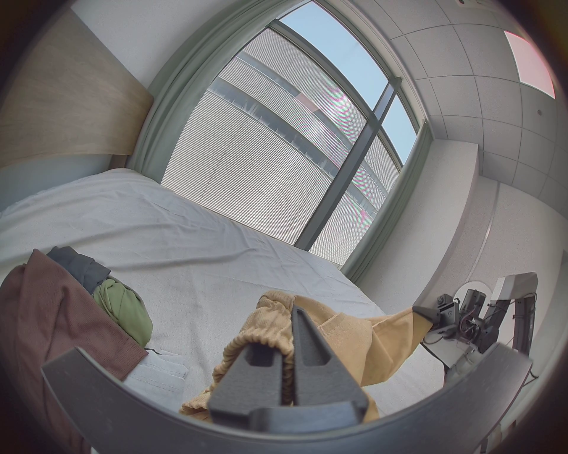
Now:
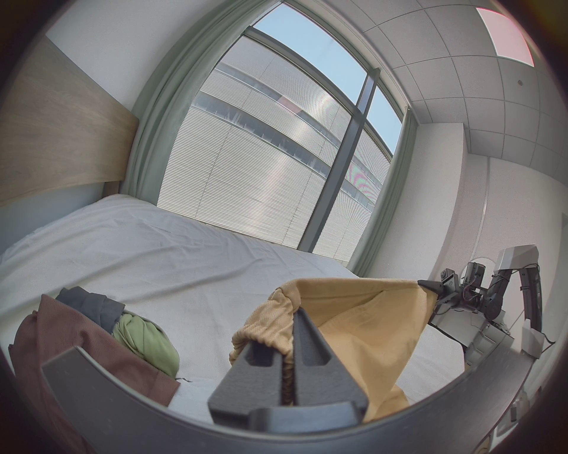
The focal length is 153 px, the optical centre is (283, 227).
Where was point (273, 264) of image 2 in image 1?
[267, 256]
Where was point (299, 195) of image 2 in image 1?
[304, 193]
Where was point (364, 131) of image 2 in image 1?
[377, 138]
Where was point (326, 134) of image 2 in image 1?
[340, 137]
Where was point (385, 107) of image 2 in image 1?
[401, 117]
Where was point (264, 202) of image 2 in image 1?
[267, 195]
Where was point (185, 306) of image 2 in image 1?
[170, 281]
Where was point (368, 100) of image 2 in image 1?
[386, 108]
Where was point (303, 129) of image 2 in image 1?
[318, 129]
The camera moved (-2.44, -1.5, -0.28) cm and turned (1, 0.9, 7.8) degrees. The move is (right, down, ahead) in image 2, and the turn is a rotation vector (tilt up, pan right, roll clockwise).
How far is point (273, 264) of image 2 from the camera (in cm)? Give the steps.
Same point in image 1: (267, 256)
Lens distortion: small
Corrected for the turn = (267, 256) rotated by (-1, -0.9, -7.8) degrees = (269, 261)
Shift in x = 269 - 273 = -4 px, too small to triangulate
Depth by eye ≈ 81.3 cm
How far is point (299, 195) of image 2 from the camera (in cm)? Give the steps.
Same point in image 1: (304, 193)
Lens distortion: small
Corrected for the turn = (304, 193) rotated by (-1, -0.9, -7.8) degrees = (297, 193)
Shift in x = 297 - 299 = -2 px, too small to triangulate
Depth by eye ≈ 143.3 cm
